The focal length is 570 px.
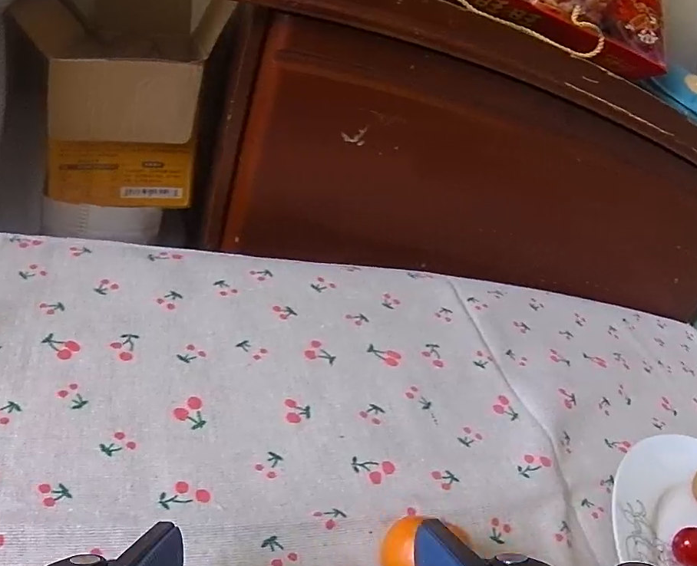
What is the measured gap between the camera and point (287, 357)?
0.872ft

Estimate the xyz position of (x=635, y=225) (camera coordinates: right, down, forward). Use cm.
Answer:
(22.6, -5.4, 41.3)

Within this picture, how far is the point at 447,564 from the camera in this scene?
10.6 cm

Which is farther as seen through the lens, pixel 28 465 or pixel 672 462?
pixel 672 462

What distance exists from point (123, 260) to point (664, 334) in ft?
1.364

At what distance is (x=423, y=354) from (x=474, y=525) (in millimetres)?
105

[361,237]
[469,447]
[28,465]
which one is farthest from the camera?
[361,237]

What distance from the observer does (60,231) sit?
1.530ft

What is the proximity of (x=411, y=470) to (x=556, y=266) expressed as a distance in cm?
25.0

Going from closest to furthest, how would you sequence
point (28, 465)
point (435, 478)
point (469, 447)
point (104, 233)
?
point (28, 465)
point (435, 478)
point (469, 447)
point (104, 233)

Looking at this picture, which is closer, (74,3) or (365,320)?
(365,320)

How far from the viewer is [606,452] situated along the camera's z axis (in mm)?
277

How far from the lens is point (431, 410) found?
26.5 cm

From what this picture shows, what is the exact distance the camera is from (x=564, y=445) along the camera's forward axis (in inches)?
10.57

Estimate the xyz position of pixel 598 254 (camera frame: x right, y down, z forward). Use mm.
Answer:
(195, -29, 421)

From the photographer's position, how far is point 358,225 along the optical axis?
375mm

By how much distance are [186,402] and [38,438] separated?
0.063 meters

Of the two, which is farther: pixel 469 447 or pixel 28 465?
pixel 469 447

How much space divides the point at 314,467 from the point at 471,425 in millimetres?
88

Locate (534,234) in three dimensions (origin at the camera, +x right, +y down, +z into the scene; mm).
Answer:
(134, -39, 402)

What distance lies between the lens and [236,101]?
326 millimetres

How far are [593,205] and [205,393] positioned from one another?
31.0 centimetres

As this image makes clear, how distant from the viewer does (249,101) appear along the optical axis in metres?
0.330
